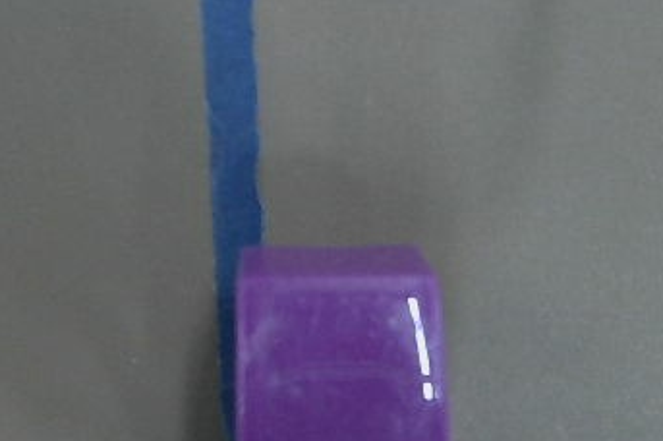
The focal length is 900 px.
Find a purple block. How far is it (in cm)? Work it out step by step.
Pixel: (341, 347)
Endpoints: (236, 425), (446, 422)
Span in pixels = √((446 - 236)² + (425 - 422)²) = 210 px
Real span ≈ 3.2 cm
Distance from the camera = focal length · real span / span in pixels = 900 · 3.2 / 210 = 13.7 cm
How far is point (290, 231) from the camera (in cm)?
17.5
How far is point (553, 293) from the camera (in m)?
0.174
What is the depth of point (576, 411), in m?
0.176
